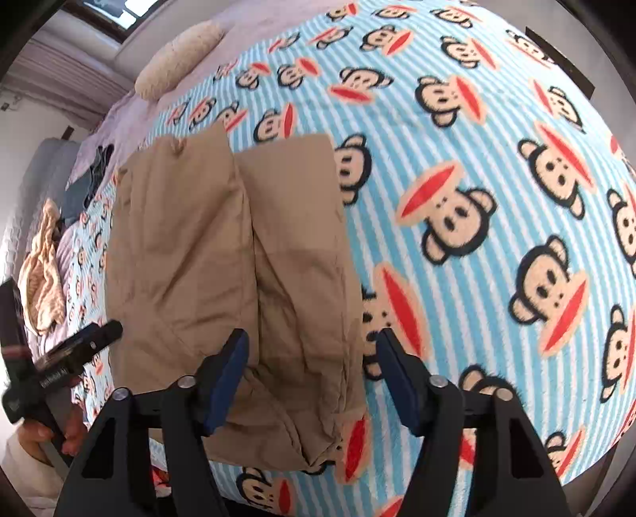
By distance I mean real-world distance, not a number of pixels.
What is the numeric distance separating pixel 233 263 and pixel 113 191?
62.2 cm

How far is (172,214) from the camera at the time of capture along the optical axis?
139mm

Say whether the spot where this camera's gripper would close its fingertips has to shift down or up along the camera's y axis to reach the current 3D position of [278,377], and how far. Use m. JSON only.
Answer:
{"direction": "down", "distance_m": 0.036}

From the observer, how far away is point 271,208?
0.161 metres

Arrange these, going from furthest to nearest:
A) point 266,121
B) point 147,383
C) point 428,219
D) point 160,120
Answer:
point 160,120 > point 266,121 > point 428,219 > point 147,383

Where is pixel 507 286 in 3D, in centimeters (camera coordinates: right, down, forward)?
(15.0, 1.4, 14.7)

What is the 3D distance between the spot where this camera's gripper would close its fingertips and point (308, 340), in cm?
1.8

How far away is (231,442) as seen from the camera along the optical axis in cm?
12.4

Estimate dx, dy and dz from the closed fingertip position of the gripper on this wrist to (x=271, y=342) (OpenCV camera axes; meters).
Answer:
(-0.030, 0.012, 0.025)

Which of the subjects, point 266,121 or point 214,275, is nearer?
point 214,275

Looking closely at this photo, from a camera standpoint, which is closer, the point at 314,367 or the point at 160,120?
the point at 314,367

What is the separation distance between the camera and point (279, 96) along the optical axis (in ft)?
0.948

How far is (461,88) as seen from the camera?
18.1 centimetres

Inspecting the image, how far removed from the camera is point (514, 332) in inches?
5.39

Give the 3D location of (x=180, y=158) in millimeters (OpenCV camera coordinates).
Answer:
(-95, -78, 142)

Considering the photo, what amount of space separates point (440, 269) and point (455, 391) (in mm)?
129

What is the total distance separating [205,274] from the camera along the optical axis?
144mm

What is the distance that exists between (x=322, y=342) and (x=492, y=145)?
0.751ft

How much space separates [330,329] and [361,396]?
0.083 meters

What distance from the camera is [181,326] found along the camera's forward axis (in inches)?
5.48

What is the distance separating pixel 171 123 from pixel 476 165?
0.575 m

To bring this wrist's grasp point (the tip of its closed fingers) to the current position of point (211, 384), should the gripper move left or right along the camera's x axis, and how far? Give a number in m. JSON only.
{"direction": "left", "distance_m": 0.037}

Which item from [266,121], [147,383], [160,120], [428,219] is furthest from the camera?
[160,120]

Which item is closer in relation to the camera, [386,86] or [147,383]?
[147,383]

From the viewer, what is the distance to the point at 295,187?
0.532ft

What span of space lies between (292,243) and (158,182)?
10.7cm

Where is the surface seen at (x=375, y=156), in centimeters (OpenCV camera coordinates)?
(5.9, -10.9, 21.6)
